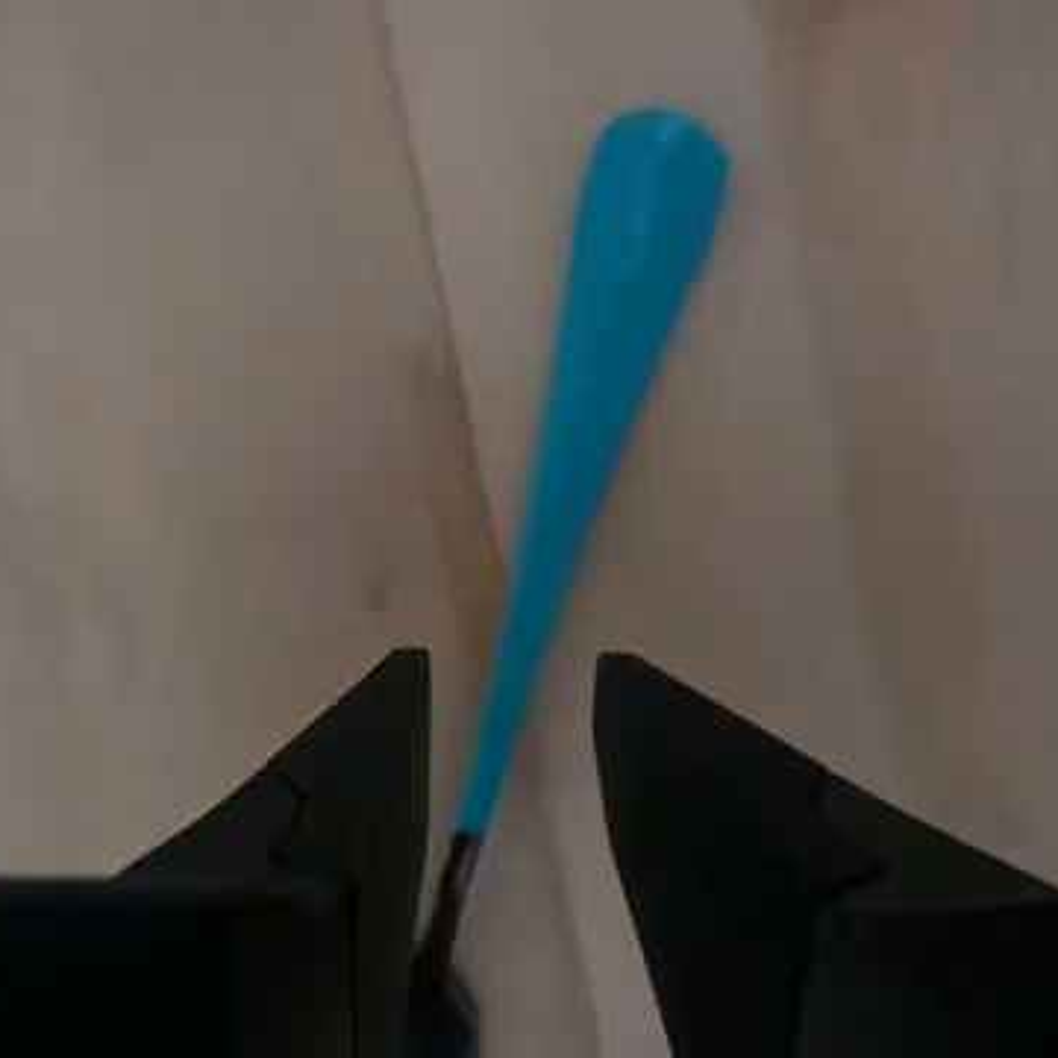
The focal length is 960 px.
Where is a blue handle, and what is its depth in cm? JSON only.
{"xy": [656, 166], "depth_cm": 12.1}
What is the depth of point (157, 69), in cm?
13.0
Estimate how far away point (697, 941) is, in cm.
7.5
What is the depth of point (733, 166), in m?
0.13
